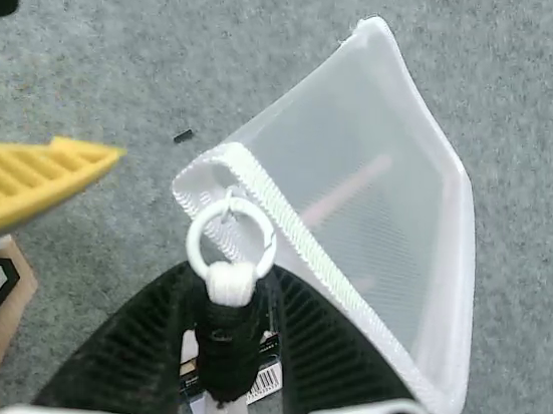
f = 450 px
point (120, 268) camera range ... 28 centimeters
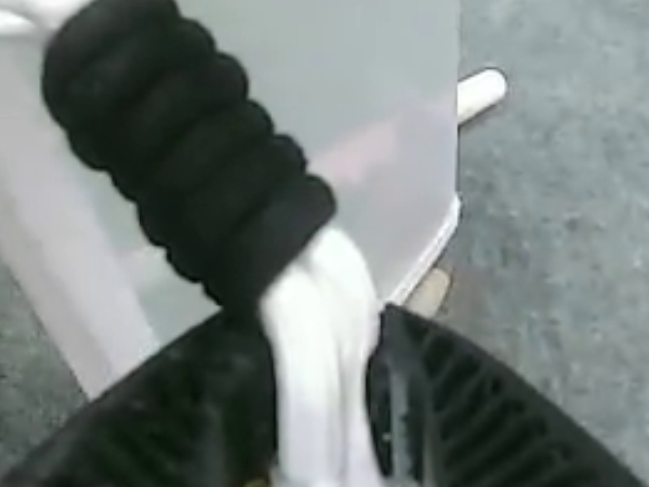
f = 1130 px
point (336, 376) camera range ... 13 centimeters
